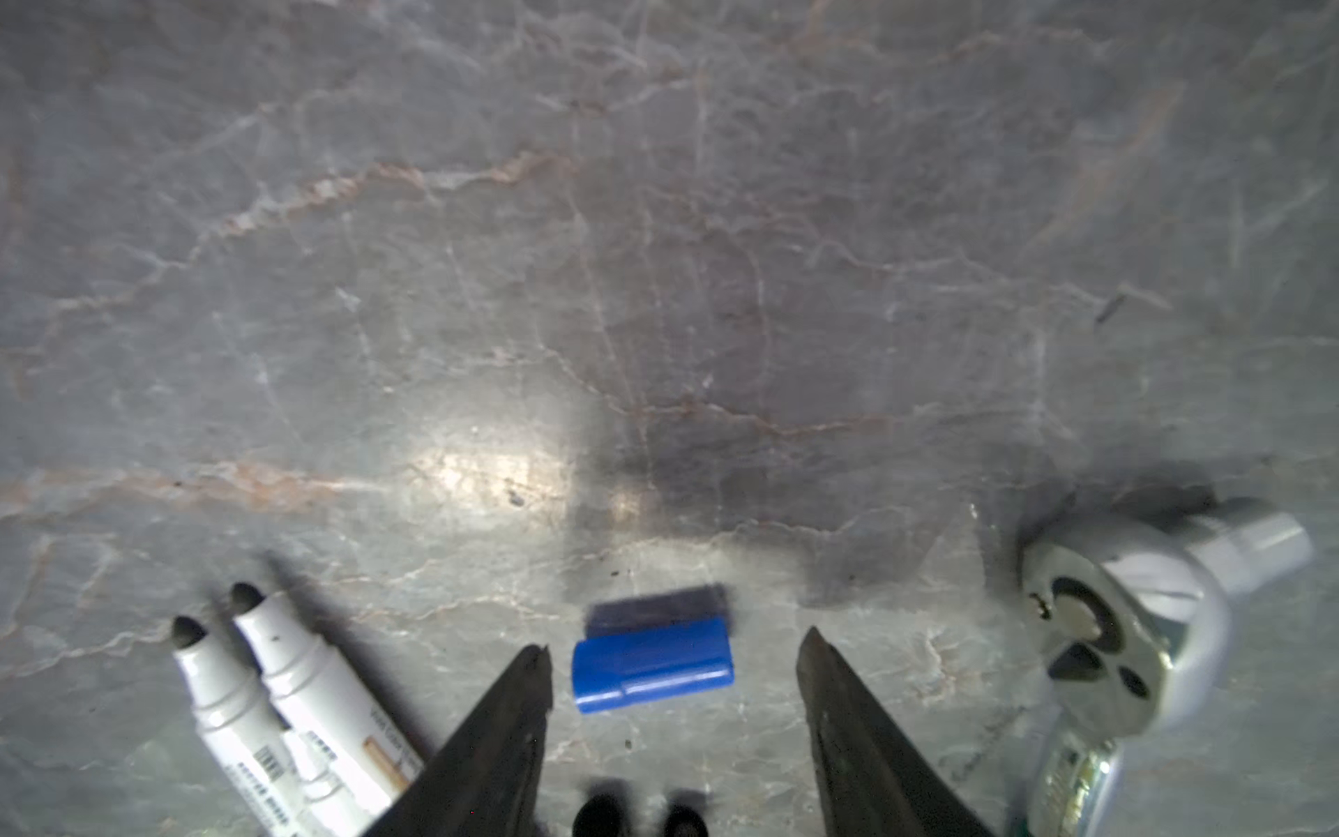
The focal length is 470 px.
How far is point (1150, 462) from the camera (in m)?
0.092
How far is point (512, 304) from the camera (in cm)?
8.3
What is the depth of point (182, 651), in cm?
10.3
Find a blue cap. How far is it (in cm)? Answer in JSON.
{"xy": [671, 660], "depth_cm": 10.1}
